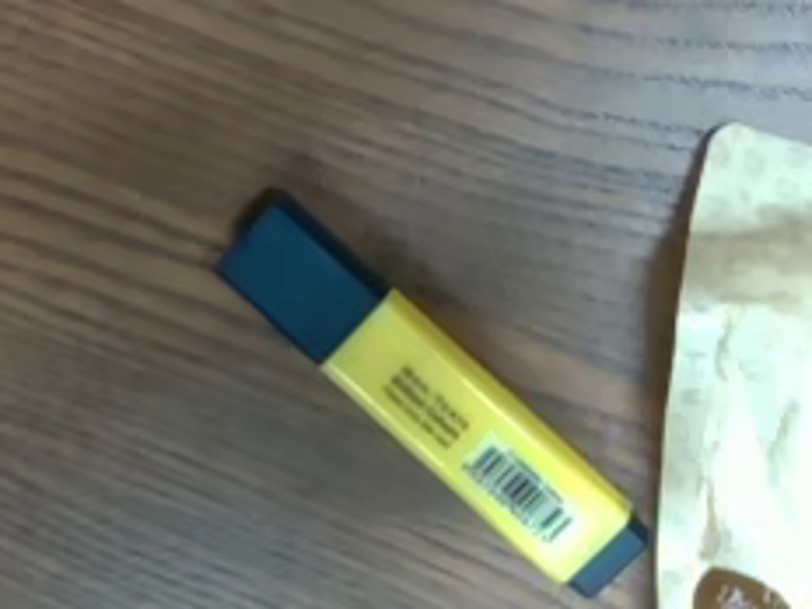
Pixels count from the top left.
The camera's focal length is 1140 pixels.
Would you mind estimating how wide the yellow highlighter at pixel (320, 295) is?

Close to 0.024 meters.

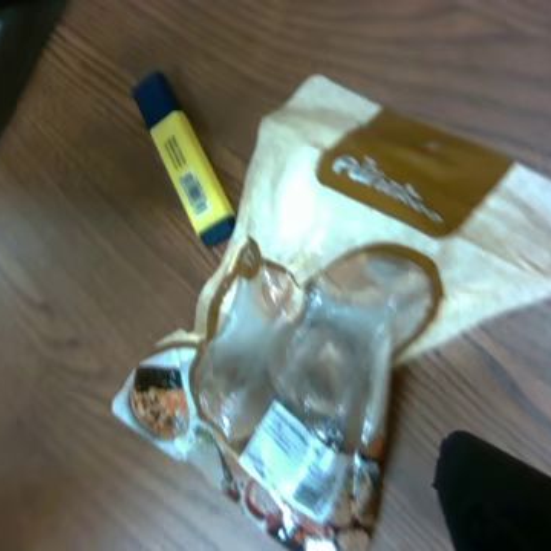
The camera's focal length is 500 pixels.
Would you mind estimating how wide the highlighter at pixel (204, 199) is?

Close to 0.023 meters.

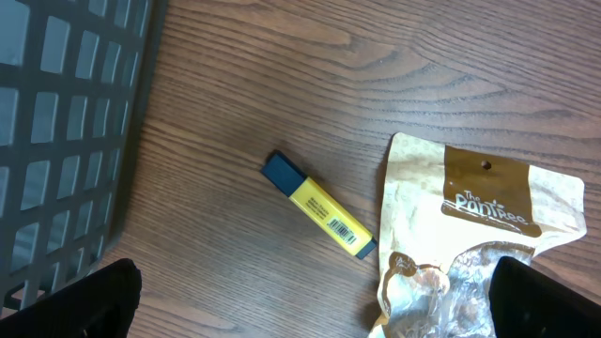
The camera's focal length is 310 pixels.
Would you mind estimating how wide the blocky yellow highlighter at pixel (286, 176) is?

Close to 0.024 meters.

